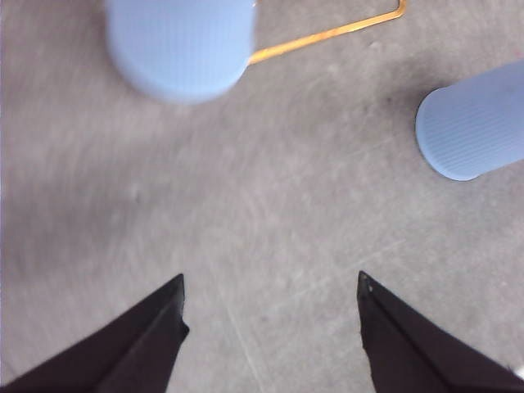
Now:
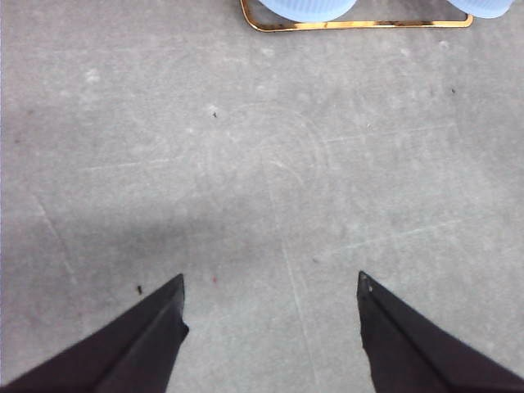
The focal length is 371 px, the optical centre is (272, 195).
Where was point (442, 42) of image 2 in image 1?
[373, 45]
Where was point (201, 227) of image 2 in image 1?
hidden
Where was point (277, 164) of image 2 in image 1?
[212, 232]
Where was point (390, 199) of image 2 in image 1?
[332, 237]
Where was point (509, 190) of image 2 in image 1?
[452, 194]
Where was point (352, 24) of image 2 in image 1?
[271, 51]
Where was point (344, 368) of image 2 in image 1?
out of view
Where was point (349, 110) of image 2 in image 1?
[279, 153]
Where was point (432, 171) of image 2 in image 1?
[372, 196]
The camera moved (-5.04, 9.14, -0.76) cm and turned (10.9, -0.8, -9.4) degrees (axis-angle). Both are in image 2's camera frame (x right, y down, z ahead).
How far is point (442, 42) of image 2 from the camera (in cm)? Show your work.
Match in image 1: (373, 45)
Lens distortion: small
With the camera's turn undone = (373, 45) rotated by (-10.9, 0.8, 9.4) degrees = (390, 139)
Parallax in y = 139 - 42 = 97 px
Pixels from centre = 139 - 195 = -56 px
Depth = (focal length * move down - pixels from centre * move ahead) / parallax = (371 * 9.14 - (-56) * (-0.76)) / 97 = (3390.94 - 42.56) / 97 = 3348.38 / 97 = 34.5 cm
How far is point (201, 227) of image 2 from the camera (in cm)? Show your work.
Match in image 1: hidden, so can't triangulate
Depth ≈ 23.9 cm
